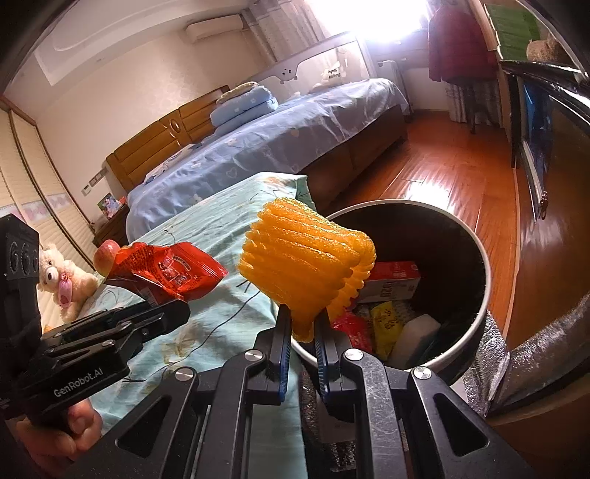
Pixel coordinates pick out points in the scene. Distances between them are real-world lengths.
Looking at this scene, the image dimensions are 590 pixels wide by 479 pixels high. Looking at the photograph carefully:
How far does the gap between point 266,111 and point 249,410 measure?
6.263ft

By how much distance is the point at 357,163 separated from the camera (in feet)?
3.67

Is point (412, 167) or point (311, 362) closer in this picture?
point (311, 362)

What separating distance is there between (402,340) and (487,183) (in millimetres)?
1137

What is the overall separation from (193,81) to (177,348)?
3.14 meters

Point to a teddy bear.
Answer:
(66, 279)

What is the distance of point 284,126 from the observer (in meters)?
0.77

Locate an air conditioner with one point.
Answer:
(218, 26)

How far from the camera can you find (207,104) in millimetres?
2212

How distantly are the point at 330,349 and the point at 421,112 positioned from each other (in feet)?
8.77

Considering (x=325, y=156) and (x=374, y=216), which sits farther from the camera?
(x=325, y=156)

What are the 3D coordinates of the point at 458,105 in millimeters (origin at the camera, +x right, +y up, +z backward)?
(1436, 1332, -1338)

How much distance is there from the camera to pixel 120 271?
0.12 metres

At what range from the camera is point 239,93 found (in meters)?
1.45

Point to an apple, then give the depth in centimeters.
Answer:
(107, 254), 39.6 centimeters

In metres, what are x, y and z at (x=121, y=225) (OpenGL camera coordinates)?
(-1.759, 0.275, -1.729)

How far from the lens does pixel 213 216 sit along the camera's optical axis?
364 mm

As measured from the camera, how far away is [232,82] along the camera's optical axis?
2.33 m

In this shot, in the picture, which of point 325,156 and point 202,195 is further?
point 325,156

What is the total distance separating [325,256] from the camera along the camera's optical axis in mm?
100
